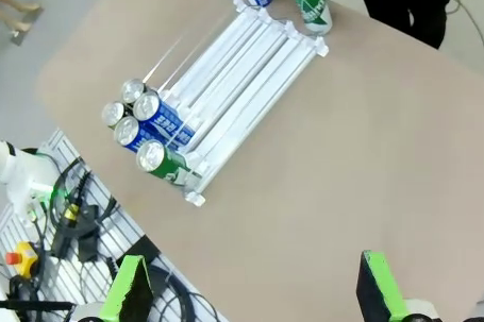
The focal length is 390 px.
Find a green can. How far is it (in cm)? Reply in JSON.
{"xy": [156, 159], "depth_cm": 58.4}
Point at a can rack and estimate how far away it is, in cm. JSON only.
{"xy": [224, 92], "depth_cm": 75.1}
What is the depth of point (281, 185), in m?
0.656
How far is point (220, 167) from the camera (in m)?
0.702
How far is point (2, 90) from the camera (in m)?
2.695
